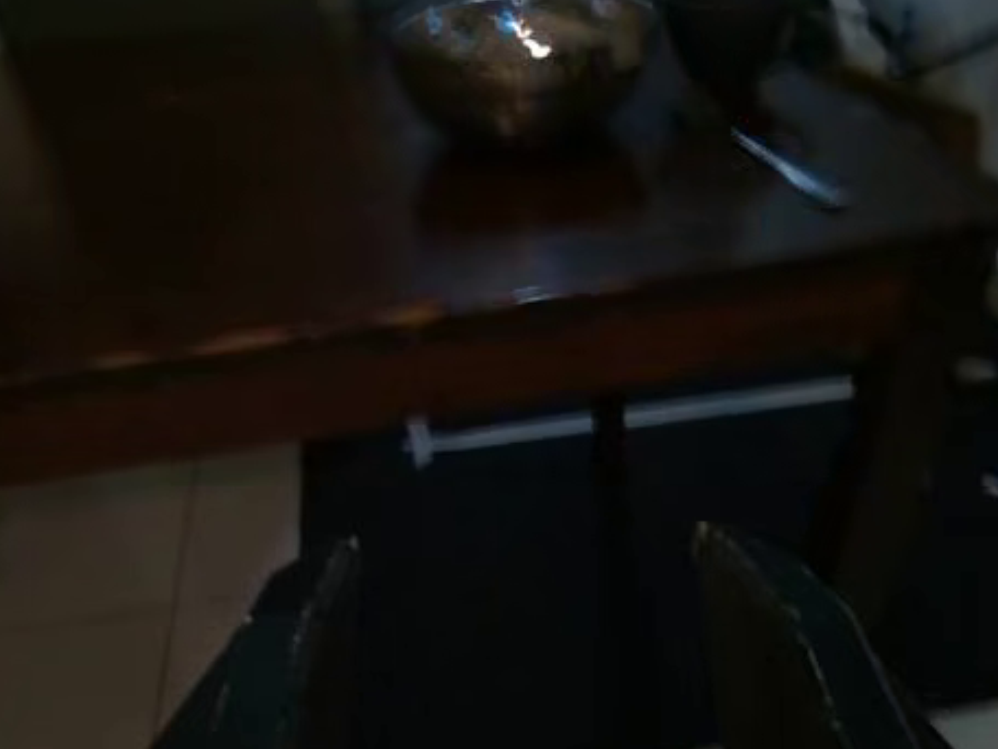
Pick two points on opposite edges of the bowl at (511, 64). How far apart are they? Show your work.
Actual size: about 14.7 cm
Edge pixels: (395, 64), (642, 64)
Size in the image = 642 - 395 = 247 px
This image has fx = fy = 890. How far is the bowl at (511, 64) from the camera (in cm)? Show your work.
Distance from the camera = focal length * actual size / size in the image = 890 * 14.7 / 247 = 53.0 cm
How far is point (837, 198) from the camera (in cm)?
47.5
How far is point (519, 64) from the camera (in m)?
0.498
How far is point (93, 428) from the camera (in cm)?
42.5
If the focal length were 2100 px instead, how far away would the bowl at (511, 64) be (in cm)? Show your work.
Distance from the camera = focal length * actual size / size in the image = 2100 * 14.7 / 247 = 125.0 cm
